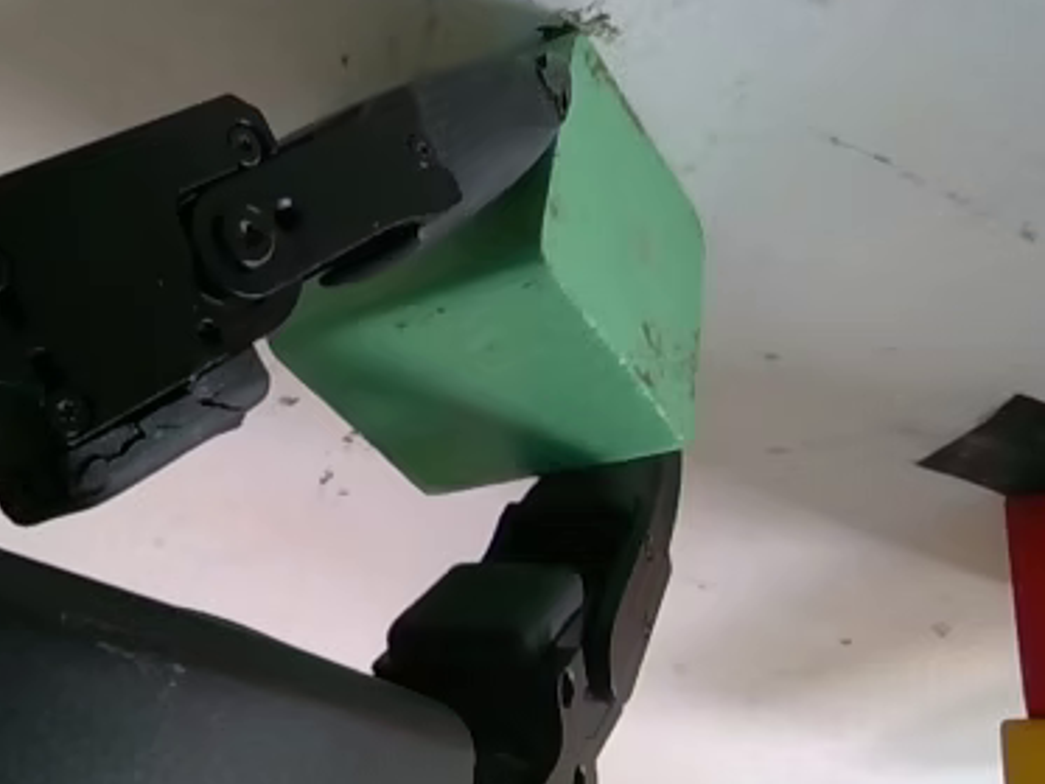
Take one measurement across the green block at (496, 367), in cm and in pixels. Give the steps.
Real span ~ 6.3 cm
Edge pixels: (395, 465), (682, 190)
Span in pixels = sqrt((682 - 395)**2 + (465 - 190)**2) = 397 px
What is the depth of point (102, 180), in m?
0.09
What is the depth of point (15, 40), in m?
0.18
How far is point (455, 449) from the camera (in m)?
0.17
